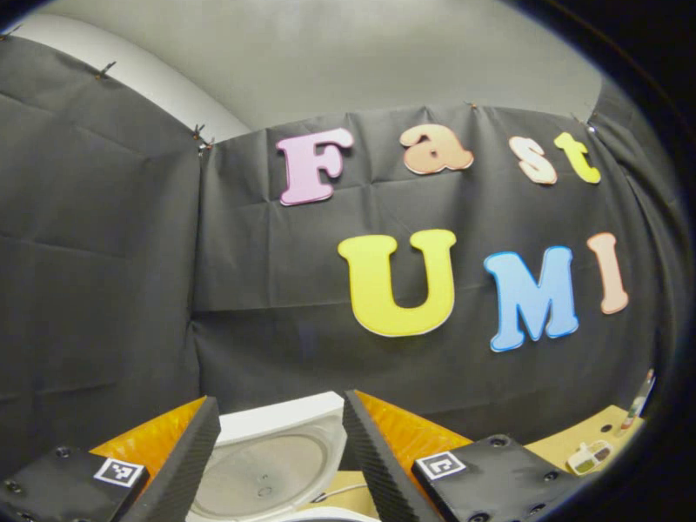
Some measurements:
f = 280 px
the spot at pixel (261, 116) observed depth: 242.4 cm
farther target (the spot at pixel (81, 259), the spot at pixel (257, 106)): the spot at pixel (257, 106)
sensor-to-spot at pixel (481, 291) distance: 74.7 cm
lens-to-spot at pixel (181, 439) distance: 7.6 cm
